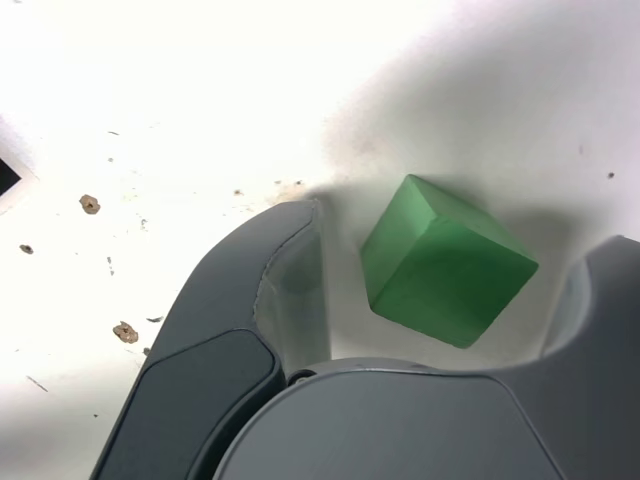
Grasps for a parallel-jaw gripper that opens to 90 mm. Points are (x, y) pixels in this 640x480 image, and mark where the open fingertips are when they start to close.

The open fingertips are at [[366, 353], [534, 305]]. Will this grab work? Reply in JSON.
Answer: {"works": false, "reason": "misses"}

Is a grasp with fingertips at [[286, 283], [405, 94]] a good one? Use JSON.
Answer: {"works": false, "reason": "misses"}

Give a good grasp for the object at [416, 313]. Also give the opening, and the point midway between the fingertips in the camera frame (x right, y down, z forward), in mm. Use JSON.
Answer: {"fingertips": [[372, 322], [504, 149]], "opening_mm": 84, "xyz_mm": [44, 2, 149]}

